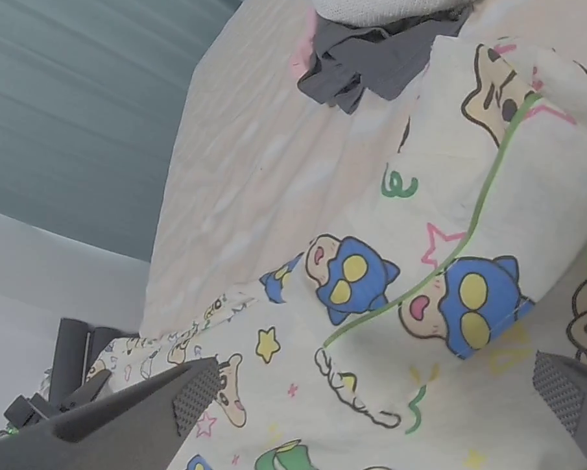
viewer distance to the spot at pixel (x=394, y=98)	19.9 cm
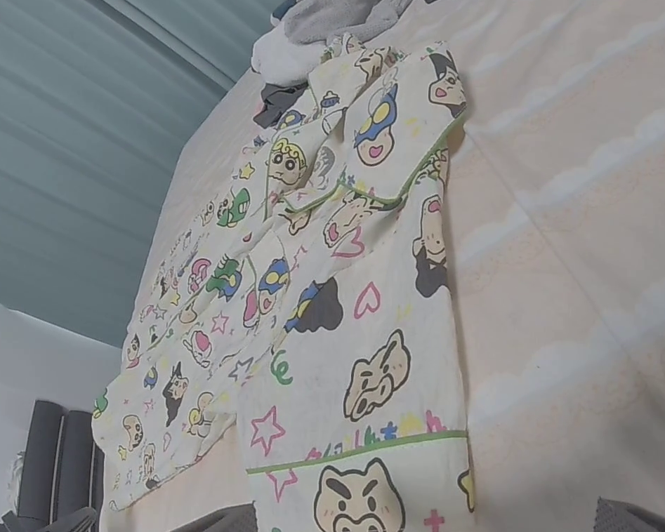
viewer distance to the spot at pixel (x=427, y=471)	12.4 cm
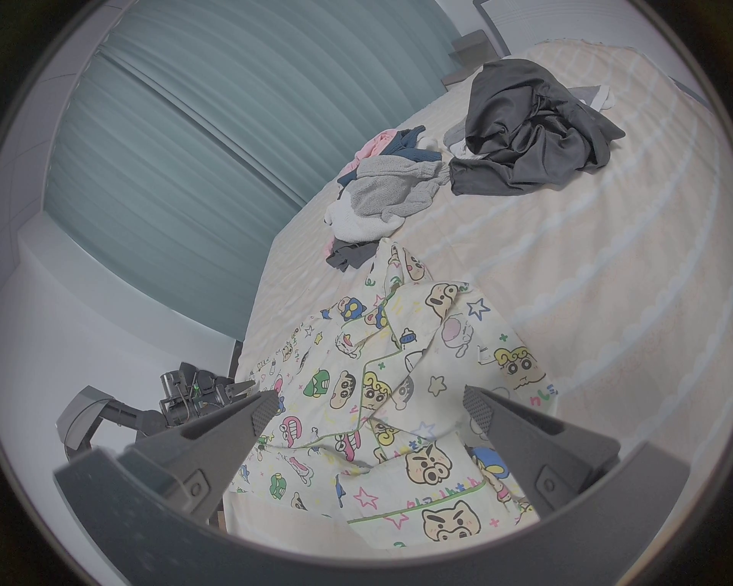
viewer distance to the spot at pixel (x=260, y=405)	7.2 cm
